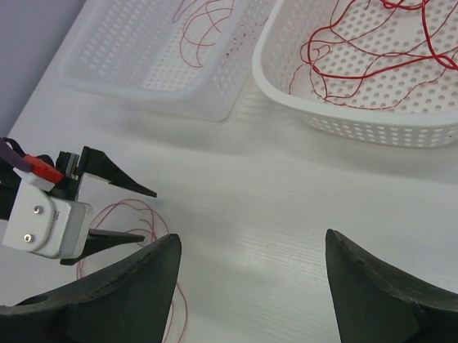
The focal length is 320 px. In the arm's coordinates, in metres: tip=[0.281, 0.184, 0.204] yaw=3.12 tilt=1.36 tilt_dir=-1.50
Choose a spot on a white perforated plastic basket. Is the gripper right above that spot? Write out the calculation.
White perforated plastic basket: at (437, 114)
Where the gripper would land: (331, 300)
Offset right in the picture ≈ 0.109 m
Offset up in the picture ≈ 0.112 m
Picture right, in the arm's axes = (cos(yaw), sin(yaw)) = (cos(3.12), sin(3.12)) = (-1.000, 0.022)
Picture up, in the arm's axes = (-sin(yaw), cos(yaw)) = (-0.022, -1.000)
Move = offset right × picture right + offset up × picture up = 0.109 × (-1.000, 0.022) + 0.112 × (-0.022, -1.000) = (-0.111, -0.110) m
New position = tip + move = (0.281, 0.184) + (-0.111, -0.110) = (0.170, 0.074) m
Distance to move = √((-0.111)² + (-0.110)²) = 0.156 m
Lined up (within 0.02 m)? 0.156 ≥ 0.02, so no
